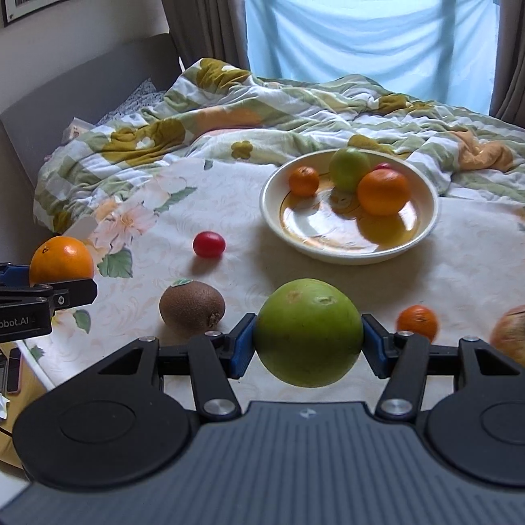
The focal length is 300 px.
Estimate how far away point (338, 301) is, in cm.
11.6
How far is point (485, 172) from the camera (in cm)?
71.6
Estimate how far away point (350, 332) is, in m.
0.11
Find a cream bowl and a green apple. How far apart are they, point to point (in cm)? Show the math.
Cream bowl: at (424, 199), depth ≈ 31.9 cm
Green apple: at (348, 164), depth ≈ 33.5 cm
Difference across the image ≈ 9.5 cm
Depth difference = 33.5 - 31.9 = 1.6 cm
Distance = sqrt(difference across the image^2 + depth difference^2) = sqrt(9.5^2 + 1.6^2) = 9.6 cm
